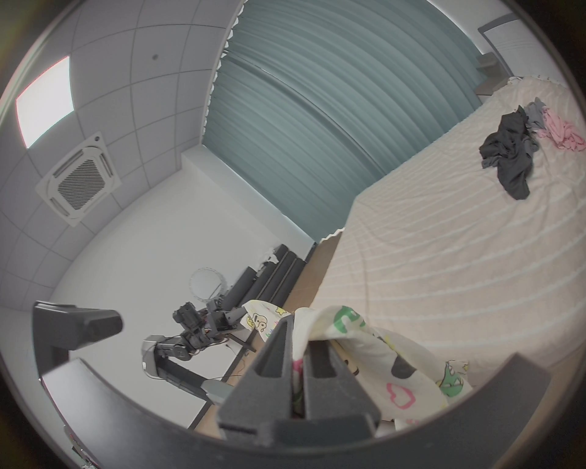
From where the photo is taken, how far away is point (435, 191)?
2.008ft

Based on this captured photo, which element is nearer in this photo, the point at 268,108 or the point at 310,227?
the point at 268,108

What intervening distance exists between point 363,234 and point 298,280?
1701mm

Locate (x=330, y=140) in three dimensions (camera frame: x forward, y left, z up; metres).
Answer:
(1.576, -0.428, 1.042)

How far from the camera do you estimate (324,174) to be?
191.6cm

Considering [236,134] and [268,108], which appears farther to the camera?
[236,134]

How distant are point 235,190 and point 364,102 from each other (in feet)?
7.280

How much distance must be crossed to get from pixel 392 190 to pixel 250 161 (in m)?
2.092

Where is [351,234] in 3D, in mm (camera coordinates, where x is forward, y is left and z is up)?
(1116, -430, -3)

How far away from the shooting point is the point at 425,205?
62.7 cm

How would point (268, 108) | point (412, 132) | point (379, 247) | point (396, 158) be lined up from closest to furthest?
point (379, 247) < point (412, 132) < point (396, 158) < point (268, 108)

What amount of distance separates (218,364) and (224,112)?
368.2 cm

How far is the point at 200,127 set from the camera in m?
2.169

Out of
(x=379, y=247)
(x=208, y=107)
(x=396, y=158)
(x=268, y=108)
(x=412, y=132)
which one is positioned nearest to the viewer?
(x=379, y=247)

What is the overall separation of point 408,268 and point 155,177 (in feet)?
10.964

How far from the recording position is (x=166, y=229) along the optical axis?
2073 mm

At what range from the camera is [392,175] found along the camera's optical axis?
46.50 inches

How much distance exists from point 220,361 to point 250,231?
83.63 inches

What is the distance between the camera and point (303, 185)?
2199 millimetres

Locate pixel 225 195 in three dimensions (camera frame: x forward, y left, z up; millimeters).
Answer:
(2451, 1119, 644)

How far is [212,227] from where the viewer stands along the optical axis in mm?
2441

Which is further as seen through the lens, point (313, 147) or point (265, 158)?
point (265, 158)

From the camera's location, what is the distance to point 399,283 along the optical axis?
492mm
